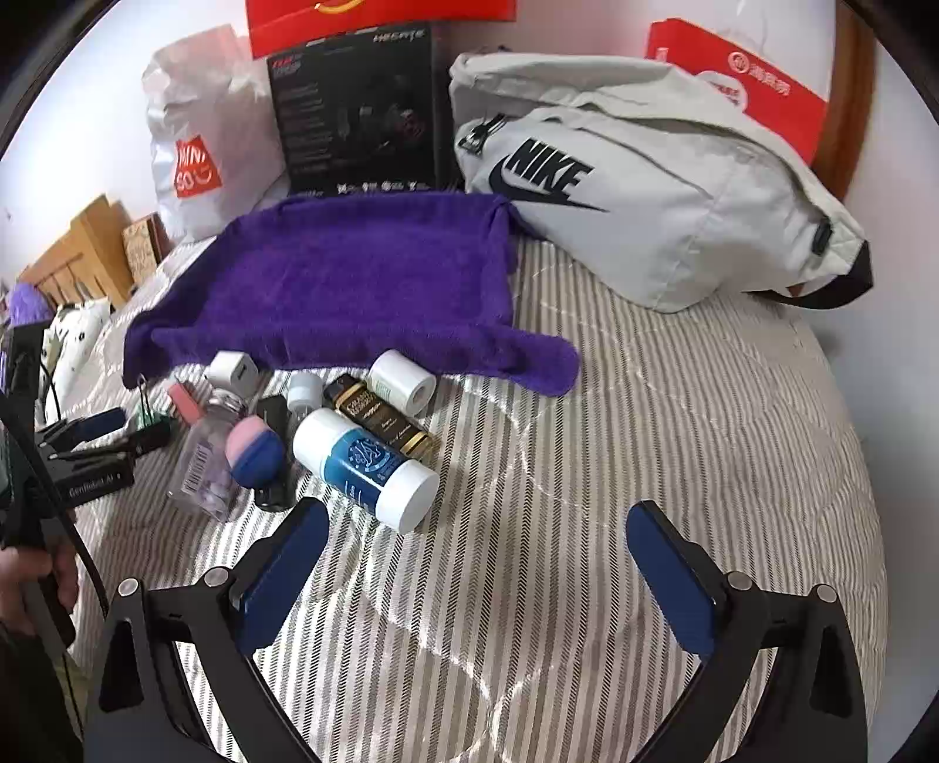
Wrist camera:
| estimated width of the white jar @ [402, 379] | 2.8 cm |
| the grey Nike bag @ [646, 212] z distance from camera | 21.8 cm |
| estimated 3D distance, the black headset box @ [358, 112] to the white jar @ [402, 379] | 35.5 cm |
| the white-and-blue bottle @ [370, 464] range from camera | 16.3 cm |
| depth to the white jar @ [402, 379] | 20.3 cm |
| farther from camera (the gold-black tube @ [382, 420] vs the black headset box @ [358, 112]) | The black headset box |
